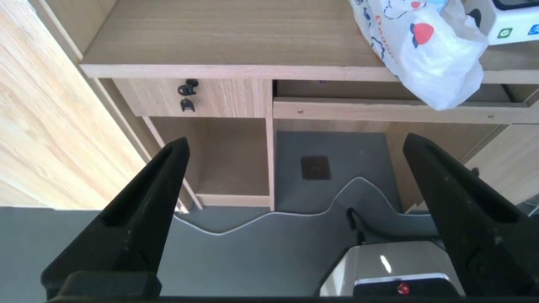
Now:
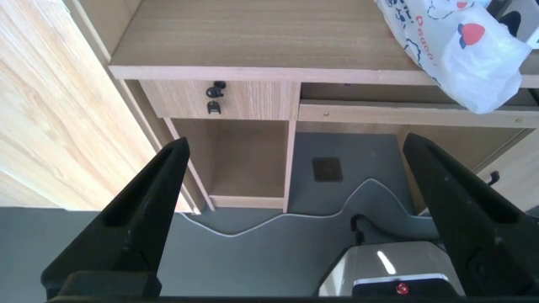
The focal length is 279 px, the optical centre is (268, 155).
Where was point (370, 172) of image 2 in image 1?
[358, 171]
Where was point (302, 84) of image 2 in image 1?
[274, 81]
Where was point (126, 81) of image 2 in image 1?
[101, 79]
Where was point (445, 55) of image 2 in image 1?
[402, 54]
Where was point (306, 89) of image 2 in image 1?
[281, 86]
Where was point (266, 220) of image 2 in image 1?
[254, 218]
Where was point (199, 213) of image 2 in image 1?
[186, 212]
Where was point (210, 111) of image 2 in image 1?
[183, 109]
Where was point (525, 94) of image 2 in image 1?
[498, 90]
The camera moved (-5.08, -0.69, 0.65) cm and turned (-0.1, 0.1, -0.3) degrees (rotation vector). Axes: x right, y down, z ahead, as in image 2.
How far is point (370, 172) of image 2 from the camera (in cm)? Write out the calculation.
Same point in image 1: (358, 171)
Lens distortion: small
Without the rotation = (358, 171) rotated by (0.1, -0.1, 0.3) degrees = (357, 171)
Disparity in x = 357 - 370 = -13 px
Pixels from centre = 357 - 268 = 89 px
Depth = (focal length * move right - pixels from centre * move ahead) / disparity = (279 * (-5.08) - 89 * 0.65) / (-13) = (-1417.32 - 57.85) / (-13) = -1475.17 / (-13) = 113.5 cm
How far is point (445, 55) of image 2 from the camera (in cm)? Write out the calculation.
Same point in image 1: (402, 54)
Lens distortion: small
Without the rotation = (402, 54) rotated by (0.1, -0.1, 0.3) degrees = (402, 54)
Disparity in x = 402 - 445 = -43 px
Pixels from centre = 402 - 268 = 134 px
Depth = (focal length * move right - pixels from centre * move ahead) / disparity = (279 * (-5.08) - 134 * 0.65) / (-43) = (-1417.32 - 87.1) / (-43) = -1504.42 / (-43) = 35.0 cm
